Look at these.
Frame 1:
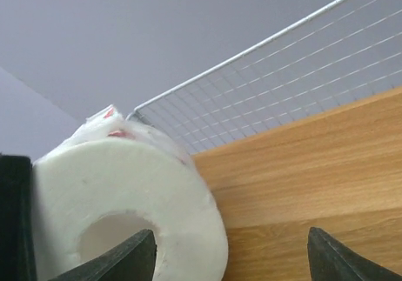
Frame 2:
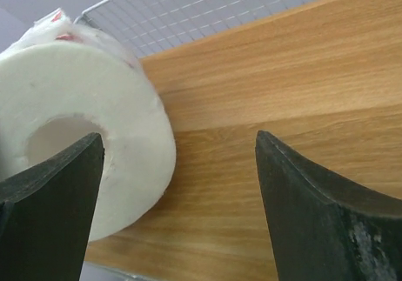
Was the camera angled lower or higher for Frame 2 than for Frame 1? Lower.
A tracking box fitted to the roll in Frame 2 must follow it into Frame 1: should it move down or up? Down.
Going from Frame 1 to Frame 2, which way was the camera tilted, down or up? Down.
